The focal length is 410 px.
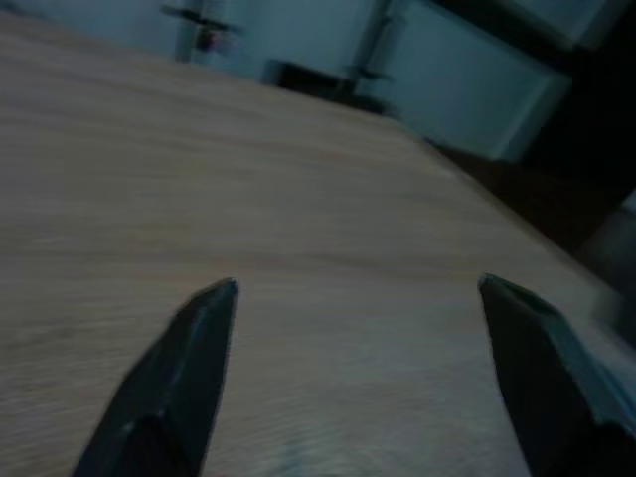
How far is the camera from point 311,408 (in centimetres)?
19.9

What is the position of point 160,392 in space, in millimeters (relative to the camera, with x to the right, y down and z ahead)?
(-27, 26, 66)

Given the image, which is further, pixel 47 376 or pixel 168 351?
pixel 47 376

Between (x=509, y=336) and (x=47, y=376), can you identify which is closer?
(x=509, y=336)

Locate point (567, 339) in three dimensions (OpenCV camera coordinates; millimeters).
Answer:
(46, 20, 76)

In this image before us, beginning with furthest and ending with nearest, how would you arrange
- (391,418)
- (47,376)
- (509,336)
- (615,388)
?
(391,418)
(47,376)
(509,336)
(615,388)

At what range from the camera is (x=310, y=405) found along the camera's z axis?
0.20 meters

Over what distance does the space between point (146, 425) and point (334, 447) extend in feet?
0.48

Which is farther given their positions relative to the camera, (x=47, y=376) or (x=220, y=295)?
(x=47, y=376)

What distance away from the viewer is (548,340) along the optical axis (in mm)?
77

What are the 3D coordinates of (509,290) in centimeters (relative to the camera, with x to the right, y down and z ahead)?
(4.4, 1.3, 9.6)

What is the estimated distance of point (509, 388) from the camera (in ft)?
0.29

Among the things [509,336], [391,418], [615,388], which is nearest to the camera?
[615,388]

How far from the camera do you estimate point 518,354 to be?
8.6cm

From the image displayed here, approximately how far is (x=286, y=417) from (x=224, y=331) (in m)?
0.11

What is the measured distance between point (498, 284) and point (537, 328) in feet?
0.07

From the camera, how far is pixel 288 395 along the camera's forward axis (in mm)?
200

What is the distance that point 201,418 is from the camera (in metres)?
0.08

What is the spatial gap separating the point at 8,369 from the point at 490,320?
0.18m

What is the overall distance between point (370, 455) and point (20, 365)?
15.6 cm

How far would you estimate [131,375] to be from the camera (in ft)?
0.23

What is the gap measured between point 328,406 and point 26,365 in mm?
135

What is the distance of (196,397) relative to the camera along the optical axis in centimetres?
7.6
